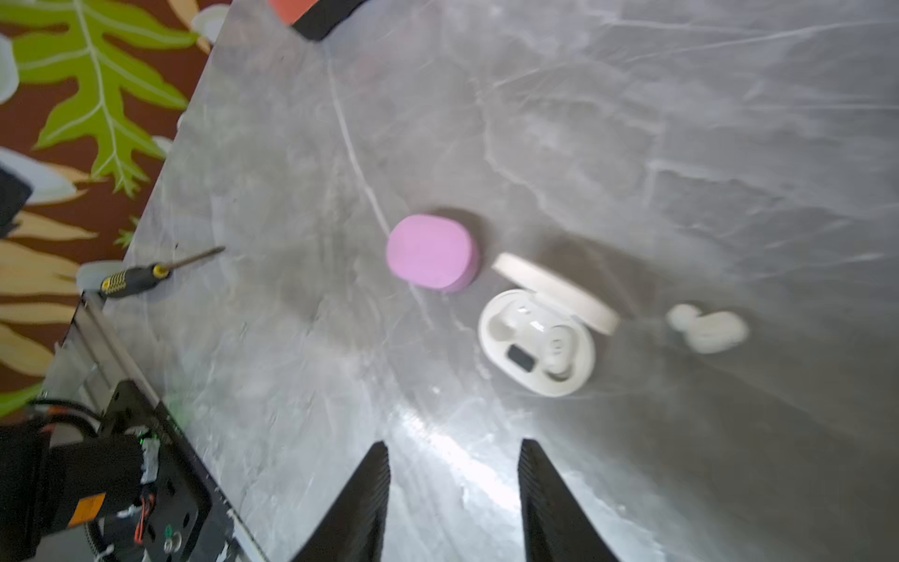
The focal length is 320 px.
1. How far am I from the open white case near column 535, row 343, measured at the fingertips?
(a) 84 mm
(b) 52 mm
(c) 135 mm
a
